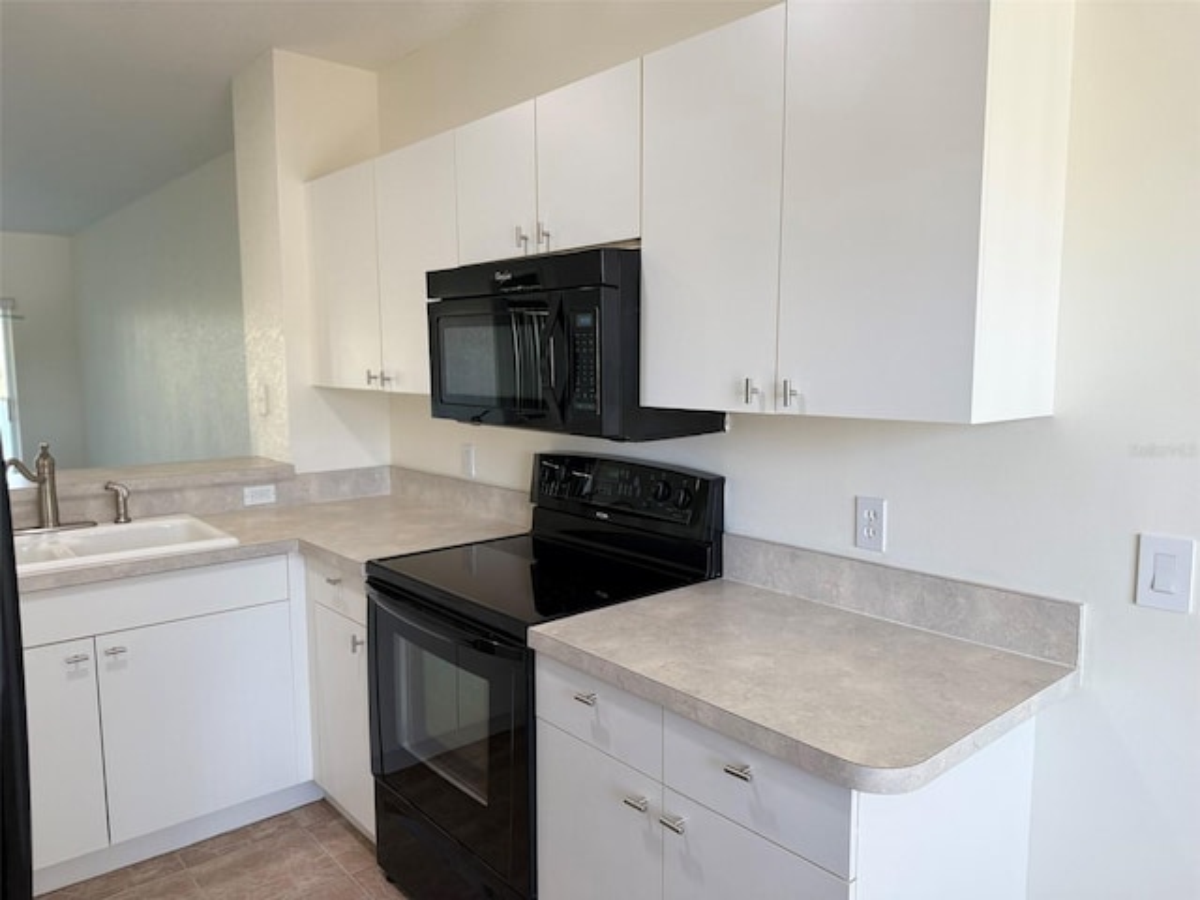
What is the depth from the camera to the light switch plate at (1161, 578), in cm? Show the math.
Edges: (1166, 535), (1166, 611)
Actual span across the view ≈ 12.1 cm
Span in pixels = 611 - 535 = 76 px
Focal length ≈ 820 px
Depth = focal length × actual span / span in pixels = 820 × 12.1 / 76 = 130.6 cm
